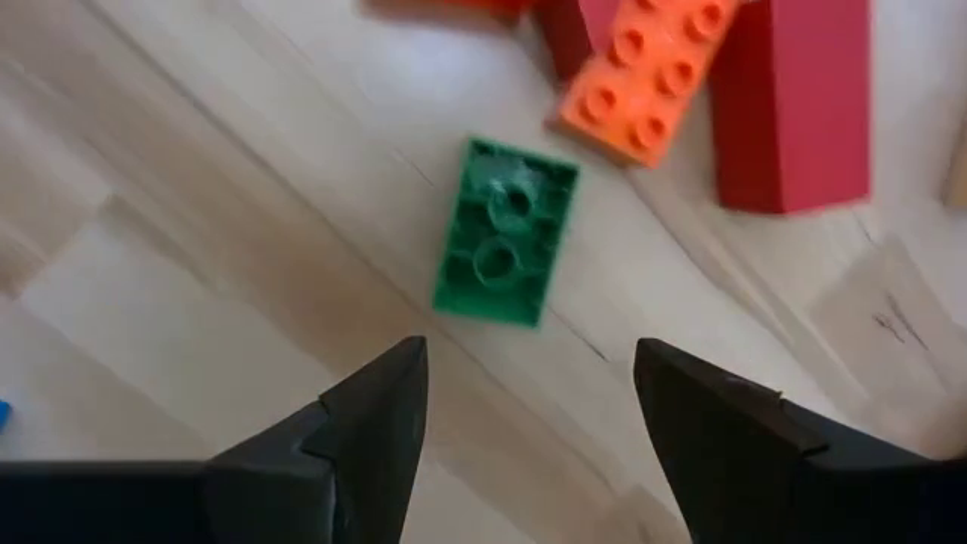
Q: Quick check: does the orange brick at (651, 76) need to move right to match the stationary gripper's horizontal position?
(a) Yes
(b) No
A: b
Q: Which 3D move takes the green brick at (506, 231) to the long red brick at (790, 103), stated as camera left/right, up/down and forward/back distances?
(a) 3 inches left, 1 inch up, 0 inches back
(b) 3 inches right, 1 inch up, 0 inches back
(c) 3 inches right, 1 inch down, 0 inches back
(d) 3 inches left, 1 inch down, 0 inches back
A: b
Q: To bring the orange brick at (651, 76) over to the green brick at (506, 231), does the robot need to move it down or up in the image?
(a) down
(b) up
A: a
